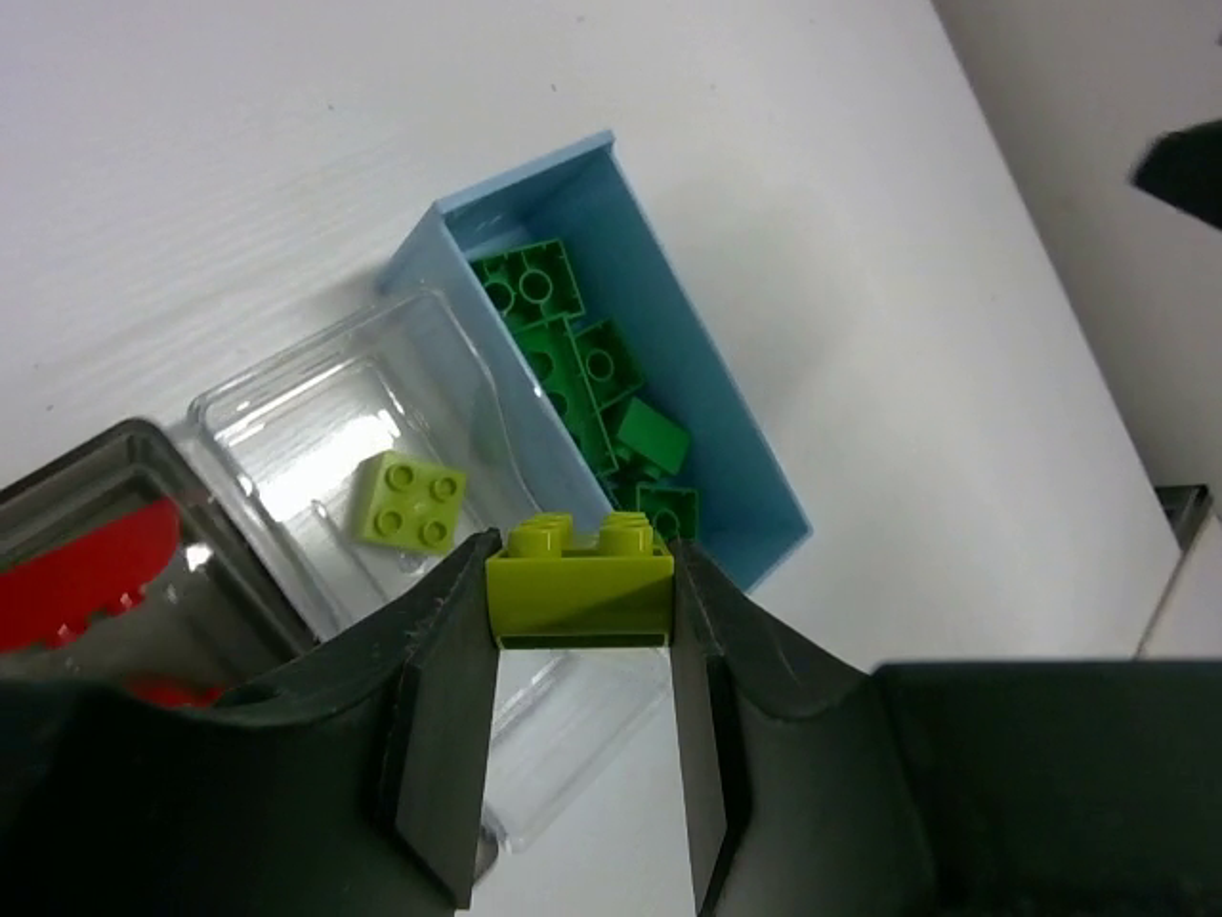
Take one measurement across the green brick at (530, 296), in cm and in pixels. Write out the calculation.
True size ≈ 3.0 cm
Opposite edges: (517, 248), (538, 324)
Size in pixels = √((538 − 517)² + (324 − 248)²) = 79 px
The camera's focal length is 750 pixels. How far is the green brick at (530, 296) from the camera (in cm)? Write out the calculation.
Depth = focal length × true size / size in pixels = 750 × 3.0 / 79 = 28.5 cm
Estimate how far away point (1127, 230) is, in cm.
53.8
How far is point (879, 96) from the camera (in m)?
0.459
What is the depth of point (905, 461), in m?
0.435
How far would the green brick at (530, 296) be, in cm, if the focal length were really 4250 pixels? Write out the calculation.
Depth = focal length × true size / size in pixels = 4250 × 3.0 / 79 = 161.4 cm
